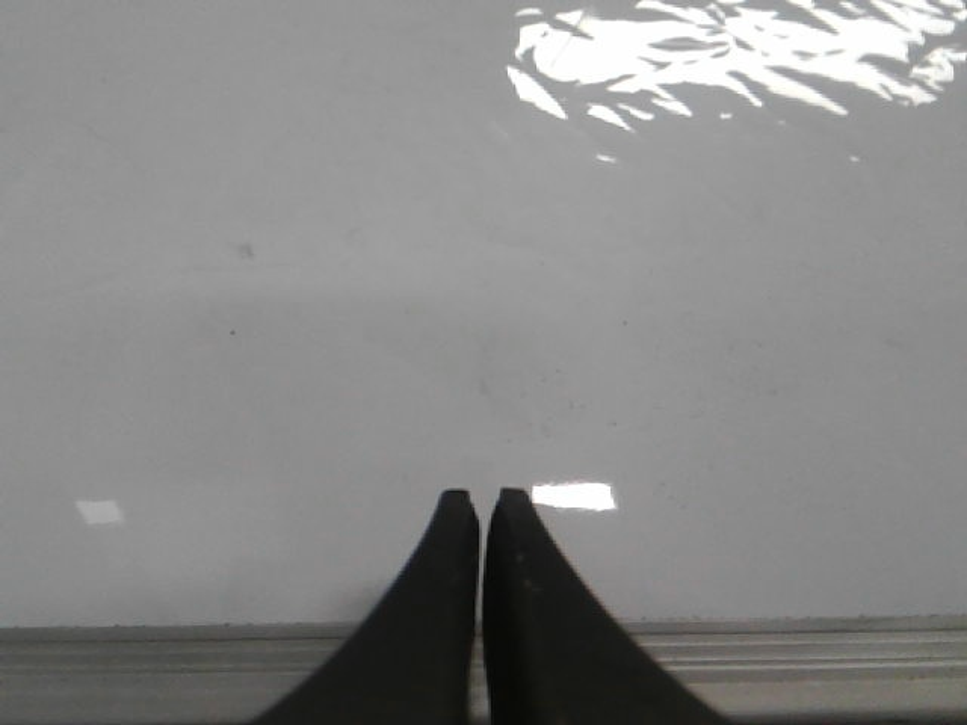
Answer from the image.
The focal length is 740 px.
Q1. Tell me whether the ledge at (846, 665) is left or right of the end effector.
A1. right

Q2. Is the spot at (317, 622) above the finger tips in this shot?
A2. no

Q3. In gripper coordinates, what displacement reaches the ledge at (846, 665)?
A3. 7.2 cm right, 4.2 cm down and 1.7 cm forward

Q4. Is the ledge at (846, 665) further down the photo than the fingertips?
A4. yes

